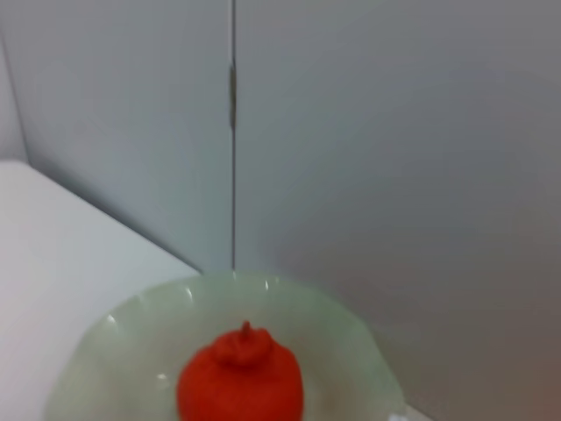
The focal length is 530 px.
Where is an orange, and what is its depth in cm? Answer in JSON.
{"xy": [242, 382], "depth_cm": 34.4}
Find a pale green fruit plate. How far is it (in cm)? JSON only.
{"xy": [351, 350], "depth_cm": 38.3}
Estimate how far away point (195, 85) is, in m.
0.420
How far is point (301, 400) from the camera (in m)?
0.363
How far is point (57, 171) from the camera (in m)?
0.664
